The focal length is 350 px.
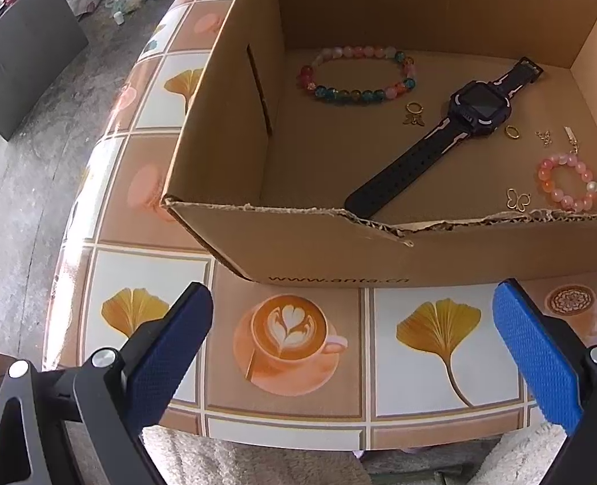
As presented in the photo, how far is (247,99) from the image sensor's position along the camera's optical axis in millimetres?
187

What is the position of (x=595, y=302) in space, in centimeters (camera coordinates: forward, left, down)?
(17.8, -20.2, 5.2)

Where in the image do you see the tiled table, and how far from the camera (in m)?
[294, 402], 0.190 m

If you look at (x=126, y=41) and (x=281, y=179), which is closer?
(x=281, y=179)

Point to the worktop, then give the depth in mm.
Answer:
[427,339], 193 mm

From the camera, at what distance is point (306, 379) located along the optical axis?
194 mm

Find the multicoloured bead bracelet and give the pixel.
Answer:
(358, 76)

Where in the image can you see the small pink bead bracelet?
(567,181)

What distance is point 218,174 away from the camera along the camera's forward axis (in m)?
0.154

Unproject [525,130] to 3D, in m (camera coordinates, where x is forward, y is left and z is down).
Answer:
(0.228, -0.182, -0.086)

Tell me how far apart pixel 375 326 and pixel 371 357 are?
0.019 m

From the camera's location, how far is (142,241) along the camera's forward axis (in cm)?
23.4

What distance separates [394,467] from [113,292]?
1.967 ft

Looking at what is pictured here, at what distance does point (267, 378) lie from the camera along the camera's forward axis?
19.6cm

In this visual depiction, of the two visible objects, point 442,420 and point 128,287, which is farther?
point 128,287

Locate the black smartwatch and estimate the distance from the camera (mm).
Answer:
[458, 122], 229 mm

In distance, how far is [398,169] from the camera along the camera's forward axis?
0.226m

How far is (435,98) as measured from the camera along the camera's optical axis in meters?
0.247

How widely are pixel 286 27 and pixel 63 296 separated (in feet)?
0.948

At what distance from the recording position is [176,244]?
23.1 centimetres

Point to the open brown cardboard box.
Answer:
(466, 264)

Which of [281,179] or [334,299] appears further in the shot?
[281,179]

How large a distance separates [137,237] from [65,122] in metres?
1.106
